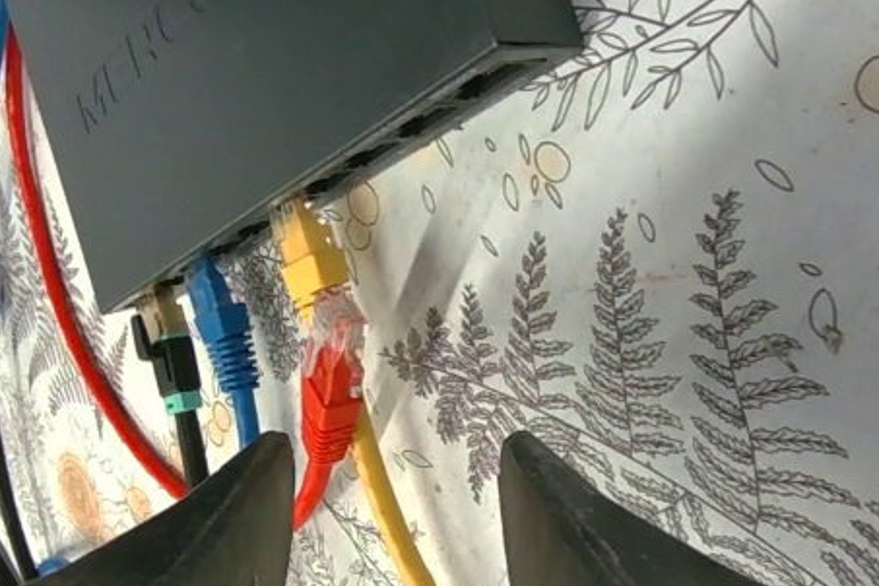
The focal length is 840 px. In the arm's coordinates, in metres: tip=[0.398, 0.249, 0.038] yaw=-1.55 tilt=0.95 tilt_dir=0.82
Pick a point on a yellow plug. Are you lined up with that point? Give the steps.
Yellow plug: at (315, 259)
Where the gripper would land if lowered vertically: (513, 402)
Offset right in the picture ≈ -0.040 m
Offset up in the picture ≈ 0.027 m
Picture right, in the arm's axes = (cos(yaw), sin(yaw)) = (cos(-1.55), sin(-1.55)) = (0.021, -1.000)
Picture up, in the arm's axes = (-sin(yaw), cos(yaw)) = (1.000, 0.021)
Move = offset right · picture right + offset up · picture up = -0.040 · (0.021, -1.000) + 0.027 · (1.000, 0.021) = (0.026, 0.041) m
New position = tip + move = (0.398, 0.249) + (0.026, 0.041) = (0.424, 0.290) m
Distance to move = √(0.026² + 0.041²) = 0.049 m
Lined up (within 0.02 m)? 0.049 ≥ 0.02, so no
